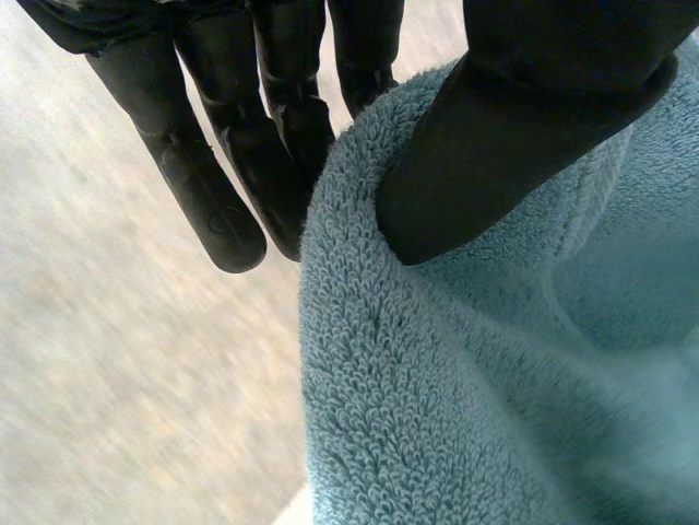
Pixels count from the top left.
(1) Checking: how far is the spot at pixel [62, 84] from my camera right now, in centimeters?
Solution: 52.2 centimeters
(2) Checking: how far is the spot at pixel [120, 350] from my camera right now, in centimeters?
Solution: 51.5 centimeters
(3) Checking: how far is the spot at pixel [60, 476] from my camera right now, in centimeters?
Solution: 48.4 centimeters
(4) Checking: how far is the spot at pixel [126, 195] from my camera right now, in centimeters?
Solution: 53.3 centimeters
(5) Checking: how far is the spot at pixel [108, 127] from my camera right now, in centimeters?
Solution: 53.4 centimeters
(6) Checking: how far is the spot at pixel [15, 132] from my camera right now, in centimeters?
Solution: 50.2 centimeters
